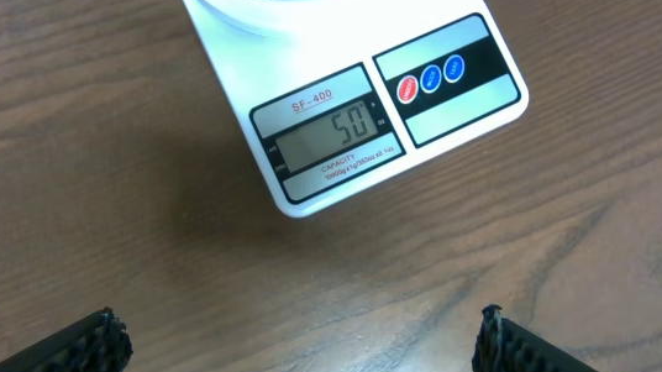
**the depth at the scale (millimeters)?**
Looks like 216 millimetres.

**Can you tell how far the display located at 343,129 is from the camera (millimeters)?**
Close to 212 millimetres.

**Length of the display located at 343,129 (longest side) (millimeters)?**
It comes to about 51 millimetres.

